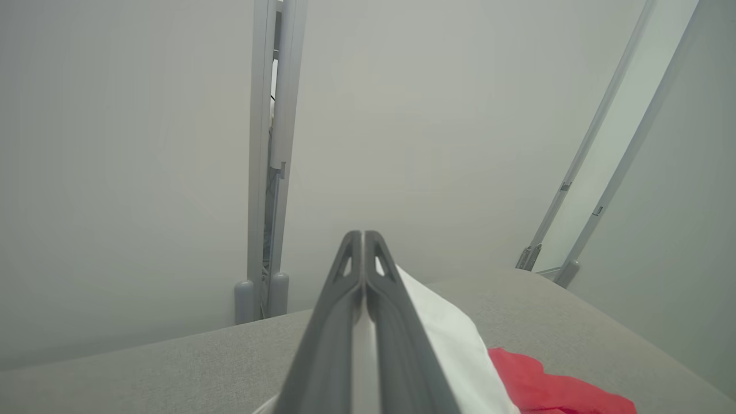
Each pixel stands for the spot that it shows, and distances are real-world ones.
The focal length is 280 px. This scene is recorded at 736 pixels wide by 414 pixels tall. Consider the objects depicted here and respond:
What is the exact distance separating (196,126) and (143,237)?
0.196 m

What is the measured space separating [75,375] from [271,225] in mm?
341

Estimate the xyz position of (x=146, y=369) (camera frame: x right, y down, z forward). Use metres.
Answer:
(-0.208, 0.143, 0.253)

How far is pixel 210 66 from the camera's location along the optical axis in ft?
1.252

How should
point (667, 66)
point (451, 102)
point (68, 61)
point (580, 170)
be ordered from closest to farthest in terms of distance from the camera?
point (68, 61)
point (451, 102)
point (667, 66)
point (580, 170)

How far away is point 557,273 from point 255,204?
3.424ft

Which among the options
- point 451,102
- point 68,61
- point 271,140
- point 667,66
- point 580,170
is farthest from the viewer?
point 580,170

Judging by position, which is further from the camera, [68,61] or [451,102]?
[451,102]

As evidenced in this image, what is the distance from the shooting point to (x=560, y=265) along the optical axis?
996mm

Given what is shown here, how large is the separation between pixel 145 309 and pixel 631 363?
78.8 centimetres

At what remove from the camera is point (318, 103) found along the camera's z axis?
48.1cm

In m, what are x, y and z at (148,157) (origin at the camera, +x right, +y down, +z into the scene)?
(-0.313, -0.085, 0.390)

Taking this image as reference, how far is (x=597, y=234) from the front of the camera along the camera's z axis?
0.895m

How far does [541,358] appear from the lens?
0.362 meters

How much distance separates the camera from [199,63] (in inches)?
14.72

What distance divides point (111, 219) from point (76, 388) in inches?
10.25

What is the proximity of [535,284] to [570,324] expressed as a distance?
119mm

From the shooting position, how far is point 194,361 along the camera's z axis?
271 millimetres

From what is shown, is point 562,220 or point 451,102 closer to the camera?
point 451,102

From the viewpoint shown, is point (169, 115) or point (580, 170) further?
point (580, 170)

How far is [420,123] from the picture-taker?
1.926 ft

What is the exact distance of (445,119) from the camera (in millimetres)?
611

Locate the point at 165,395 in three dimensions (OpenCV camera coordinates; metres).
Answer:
(-0.174, 0.153, 0.233)
